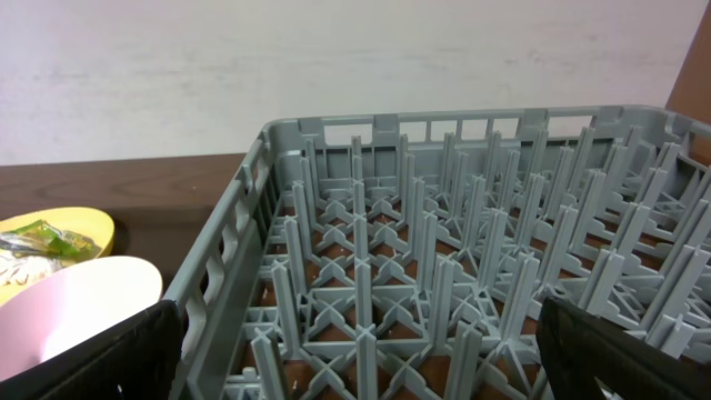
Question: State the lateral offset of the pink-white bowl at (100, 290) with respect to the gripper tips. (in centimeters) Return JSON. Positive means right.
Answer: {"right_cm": -21.3}

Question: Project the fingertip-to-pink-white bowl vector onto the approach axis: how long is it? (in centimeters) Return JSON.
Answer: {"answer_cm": 16.9}

